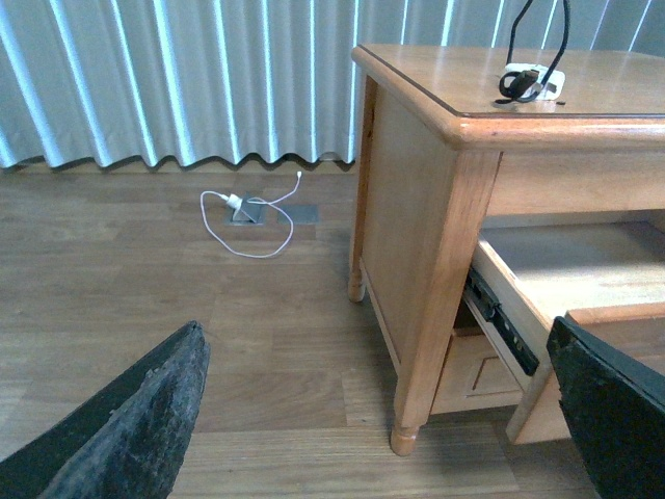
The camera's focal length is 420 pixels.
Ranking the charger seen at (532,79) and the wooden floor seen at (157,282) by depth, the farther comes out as the wooden floor.
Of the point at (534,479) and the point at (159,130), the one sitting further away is the point at (159,130).
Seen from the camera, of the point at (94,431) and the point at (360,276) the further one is the point at (360,276).
